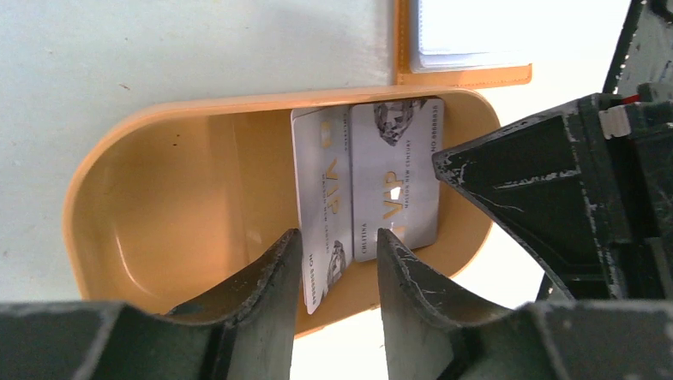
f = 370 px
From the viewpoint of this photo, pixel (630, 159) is 11.4 centimeters away.
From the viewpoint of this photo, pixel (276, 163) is 17.5 centimeters away.
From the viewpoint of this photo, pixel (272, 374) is 8.1 centimeters away.
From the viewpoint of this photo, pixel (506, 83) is 22.7 centimeters away.
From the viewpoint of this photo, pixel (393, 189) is 19.4 centimeters away.
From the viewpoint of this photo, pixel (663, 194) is 10.6 centimeters away.
